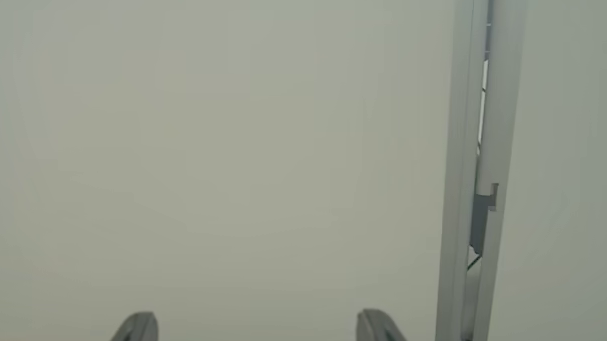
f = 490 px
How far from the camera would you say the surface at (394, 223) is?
about 0.623 m
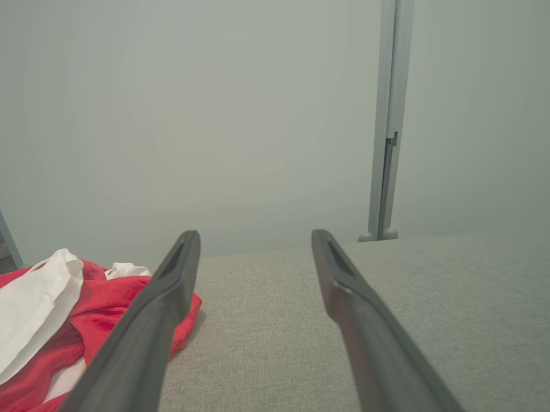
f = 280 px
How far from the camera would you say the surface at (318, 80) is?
about 0.589 m
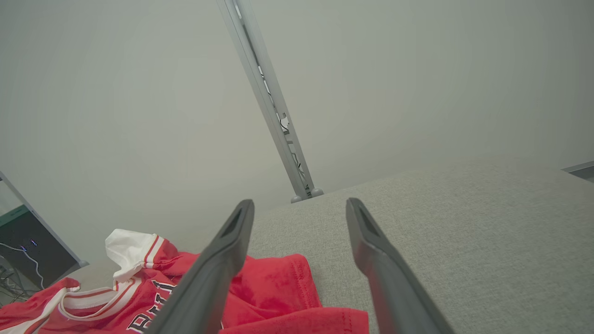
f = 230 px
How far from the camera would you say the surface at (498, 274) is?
about 0.192 m
